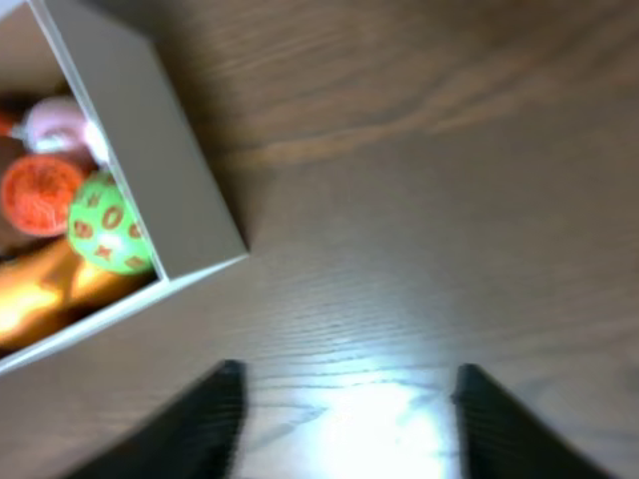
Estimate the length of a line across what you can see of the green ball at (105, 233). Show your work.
Actual span ~ 5.9 cm
Edges: (79, 190), (130, 273)
Span in pixels = sqrt((130 - 79)**2 + (273 - 190)**2) = 97 px
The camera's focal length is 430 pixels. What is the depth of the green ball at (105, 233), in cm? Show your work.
Depth = focal length * actual span / span in pixels = 430 * 5.9 / 97 = 26.2 cm
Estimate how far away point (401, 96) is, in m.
0.294
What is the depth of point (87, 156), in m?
0.294
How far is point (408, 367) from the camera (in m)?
0.310
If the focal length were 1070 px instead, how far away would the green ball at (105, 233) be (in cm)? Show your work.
Depth = focal length * actual span / span in pixels = 1070 * 5.9 / 97 = 65.1 cm
